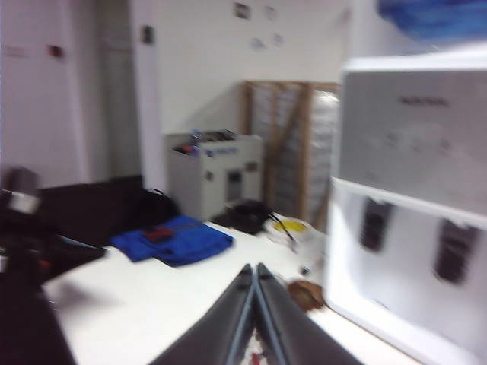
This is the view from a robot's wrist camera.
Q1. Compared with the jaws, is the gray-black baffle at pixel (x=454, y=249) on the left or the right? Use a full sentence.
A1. With respect to the fingers, the gray-black baffle at pixel (x=454, y=249) is located on the right.

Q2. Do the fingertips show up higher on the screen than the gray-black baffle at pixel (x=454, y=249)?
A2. No.

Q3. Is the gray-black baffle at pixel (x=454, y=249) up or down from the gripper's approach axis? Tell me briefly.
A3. Move the gripper down.

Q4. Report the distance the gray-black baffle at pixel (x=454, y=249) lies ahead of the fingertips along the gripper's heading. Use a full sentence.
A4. The fingertips would draw level with the gray-black baffle at pixel (x=454, y=249) after a forward move of 25.1 centimeters.

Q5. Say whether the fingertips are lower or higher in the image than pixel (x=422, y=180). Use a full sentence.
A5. In the image, the fingertips appear lower than pixel (x=422, y=180).

